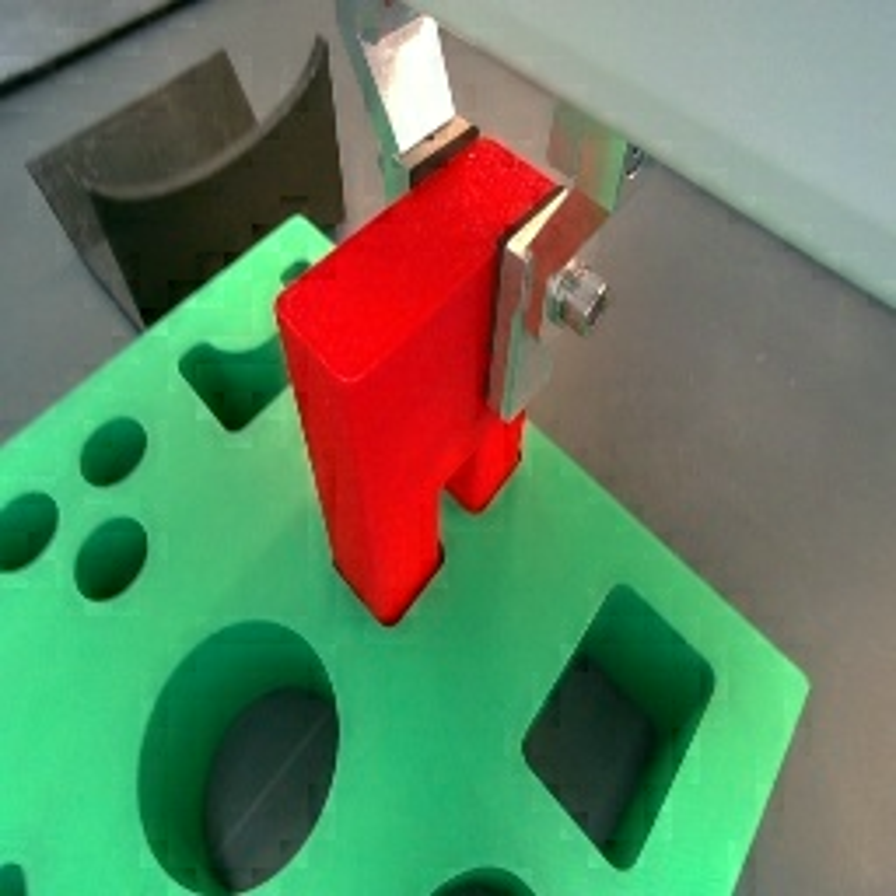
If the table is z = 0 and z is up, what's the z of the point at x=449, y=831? Roughly 50 mm
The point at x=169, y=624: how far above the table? Roughly 50 mm
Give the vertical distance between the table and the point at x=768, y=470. Roughly 0 mm
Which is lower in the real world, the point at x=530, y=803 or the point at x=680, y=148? The point at x=530, y=803
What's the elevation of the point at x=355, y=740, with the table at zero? Roughly 50 mm
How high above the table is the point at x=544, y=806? Roughly 50 mm
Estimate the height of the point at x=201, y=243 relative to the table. Roughly 34 mm
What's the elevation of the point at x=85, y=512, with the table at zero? Roughly 49 mm
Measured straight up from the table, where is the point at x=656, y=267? Roughly 0 mm
